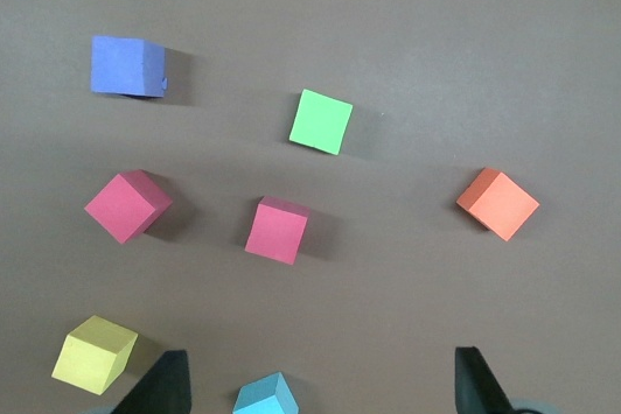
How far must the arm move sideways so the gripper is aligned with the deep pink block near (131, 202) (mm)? left: 241 mm
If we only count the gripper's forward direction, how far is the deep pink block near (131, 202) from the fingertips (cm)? 35.9 cm
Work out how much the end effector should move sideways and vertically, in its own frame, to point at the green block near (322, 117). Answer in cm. left: 2.0 cm / up: 10.0 cm
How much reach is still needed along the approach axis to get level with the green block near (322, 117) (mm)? 357 mm
